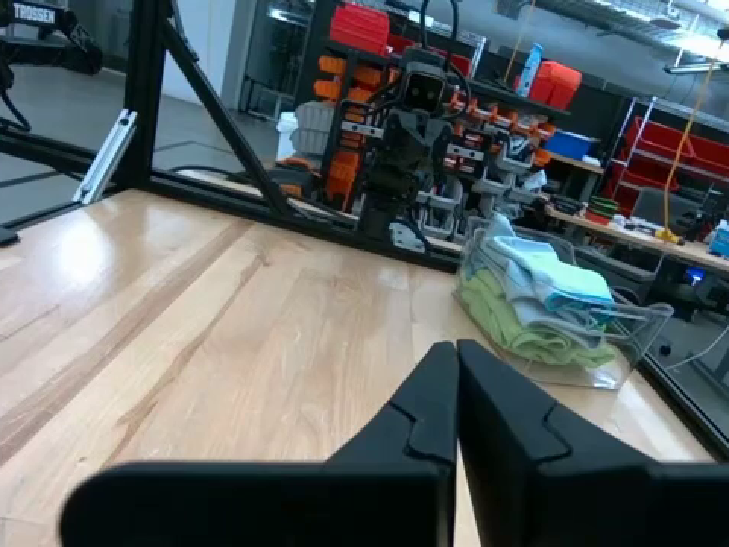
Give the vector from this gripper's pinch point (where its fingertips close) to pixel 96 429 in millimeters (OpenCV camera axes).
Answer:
(-182, 75, 204)

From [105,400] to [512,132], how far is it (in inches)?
91.21

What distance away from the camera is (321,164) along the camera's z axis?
2.782m

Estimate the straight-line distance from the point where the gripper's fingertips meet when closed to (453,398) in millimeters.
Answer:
32

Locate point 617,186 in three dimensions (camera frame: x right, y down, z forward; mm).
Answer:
(2398, -829, 4473)

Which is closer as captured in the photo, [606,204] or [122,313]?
[122,313]

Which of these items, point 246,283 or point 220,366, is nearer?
point 220,366

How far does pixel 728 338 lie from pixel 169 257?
3762 mm

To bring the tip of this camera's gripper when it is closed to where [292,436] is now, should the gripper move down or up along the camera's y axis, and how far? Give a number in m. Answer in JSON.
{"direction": "down", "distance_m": 0.093}

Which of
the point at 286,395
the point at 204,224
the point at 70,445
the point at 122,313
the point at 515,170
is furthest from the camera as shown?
the point at 515,170

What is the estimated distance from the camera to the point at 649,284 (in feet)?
6.608

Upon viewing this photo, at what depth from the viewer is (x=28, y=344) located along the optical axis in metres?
0.371

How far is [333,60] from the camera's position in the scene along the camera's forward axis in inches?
105.69

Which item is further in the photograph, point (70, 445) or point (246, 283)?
point (246, 283)

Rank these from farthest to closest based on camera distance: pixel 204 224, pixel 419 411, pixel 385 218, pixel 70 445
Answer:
1. pixel 385 218
2. pixel 204 224
3. pixel 70 445
4. pixel 419 411

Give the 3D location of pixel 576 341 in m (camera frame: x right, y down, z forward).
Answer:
(0.231, 0.074, 0.518)

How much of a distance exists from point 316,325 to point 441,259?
1.050ft

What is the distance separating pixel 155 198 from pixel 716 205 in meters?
3.221

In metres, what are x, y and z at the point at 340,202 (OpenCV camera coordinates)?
(-0.117, -0.373, 2.628)

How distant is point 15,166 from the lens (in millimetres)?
712

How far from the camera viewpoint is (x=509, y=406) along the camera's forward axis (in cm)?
7.1

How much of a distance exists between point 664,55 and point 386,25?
11.651 feet

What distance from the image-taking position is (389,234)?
77.2cm

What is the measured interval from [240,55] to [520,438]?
5967 millimetres

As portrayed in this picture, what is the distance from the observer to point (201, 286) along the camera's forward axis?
520 millimetres

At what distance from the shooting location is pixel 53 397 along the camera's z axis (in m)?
0.327

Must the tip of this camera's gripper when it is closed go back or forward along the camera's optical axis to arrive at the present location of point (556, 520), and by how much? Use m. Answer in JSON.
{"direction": "back", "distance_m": 0.057}
